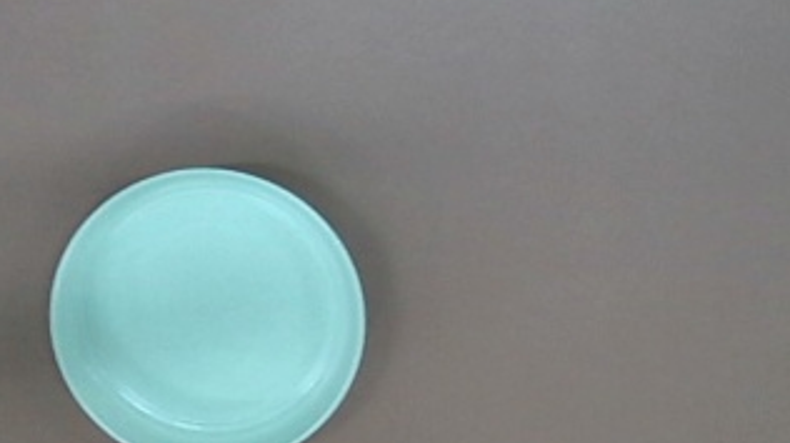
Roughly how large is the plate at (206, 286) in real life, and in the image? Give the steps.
Real span: about 20.1 cm
Opposite edges: (98, 209), (317, 429)
Apparent span = sqrt((317 - 98)^2 + (429 - 209)^2) = 310 px
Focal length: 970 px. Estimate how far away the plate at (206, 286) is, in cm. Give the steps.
Distance from the camera = focal length * real span / apparent span = 970 * 20.1 / 310 = 62.9 cm
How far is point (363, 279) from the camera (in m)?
0.64
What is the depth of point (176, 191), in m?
0.62
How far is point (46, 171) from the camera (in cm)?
62.5
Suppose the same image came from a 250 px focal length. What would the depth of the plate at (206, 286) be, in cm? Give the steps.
Distance from the camera = focal length * real span / apparent span = 250 * 20.1 / 310 = 16.2 cm
